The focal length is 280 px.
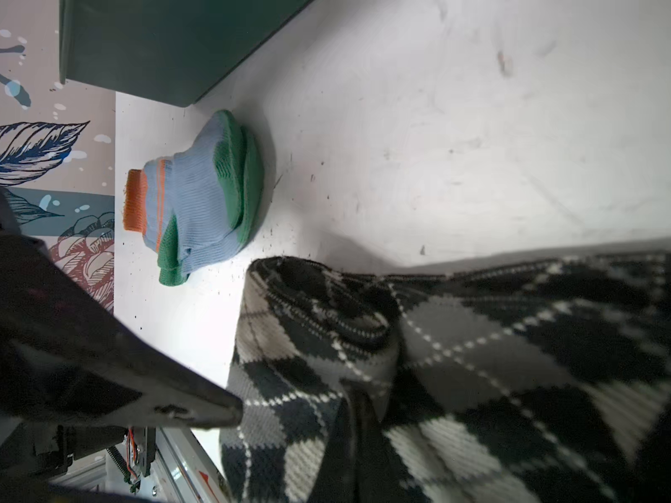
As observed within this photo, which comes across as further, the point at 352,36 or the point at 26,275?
the point at 352,36

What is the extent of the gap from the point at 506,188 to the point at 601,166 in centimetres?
2.1

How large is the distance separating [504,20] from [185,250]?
0.261 m

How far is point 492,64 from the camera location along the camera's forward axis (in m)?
0.080

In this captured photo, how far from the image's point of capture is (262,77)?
0.585 feet

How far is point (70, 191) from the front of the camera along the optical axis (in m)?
0.613

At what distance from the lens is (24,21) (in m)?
0.555

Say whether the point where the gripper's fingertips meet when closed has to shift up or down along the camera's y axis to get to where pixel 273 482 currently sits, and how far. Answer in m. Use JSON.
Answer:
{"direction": "down", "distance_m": 0.025}

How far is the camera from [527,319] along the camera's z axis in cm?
6.3

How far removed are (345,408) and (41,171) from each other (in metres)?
0.782

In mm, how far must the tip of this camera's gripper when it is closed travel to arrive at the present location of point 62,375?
92

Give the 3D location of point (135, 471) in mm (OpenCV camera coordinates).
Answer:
(-262, 272, 396)

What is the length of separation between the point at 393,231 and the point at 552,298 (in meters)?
0.055

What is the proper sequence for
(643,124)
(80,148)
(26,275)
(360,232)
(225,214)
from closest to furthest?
(643,124), (26,275), (360,232), (225,214), (80,148)

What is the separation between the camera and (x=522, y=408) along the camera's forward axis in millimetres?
65

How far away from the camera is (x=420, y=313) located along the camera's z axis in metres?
0.082

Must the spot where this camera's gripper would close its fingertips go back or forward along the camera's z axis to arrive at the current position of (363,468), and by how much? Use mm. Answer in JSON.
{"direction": "back", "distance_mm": 32}

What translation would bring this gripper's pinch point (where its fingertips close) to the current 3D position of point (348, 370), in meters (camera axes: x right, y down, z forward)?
(-0.001, -0.015, -0.009)

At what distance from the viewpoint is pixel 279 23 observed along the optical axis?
0.156 m

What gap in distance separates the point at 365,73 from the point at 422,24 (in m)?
0.027

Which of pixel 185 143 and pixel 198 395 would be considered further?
pixel 185 143

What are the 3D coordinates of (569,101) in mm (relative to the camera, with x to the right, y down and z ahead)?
(59, -36, 67)

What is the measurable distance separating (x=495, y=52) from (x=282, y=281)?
3.92 inches

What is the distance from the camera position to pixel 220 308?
0.227 meters

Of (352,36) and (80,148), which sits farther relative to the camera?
(80,148)

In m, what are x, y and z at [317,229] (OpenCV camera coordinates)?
(-0.008, -0.010, 0.140)

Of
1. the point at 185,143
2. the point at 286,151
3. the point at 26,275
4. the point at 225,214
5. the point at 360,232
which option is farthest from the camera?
the point at 185,143
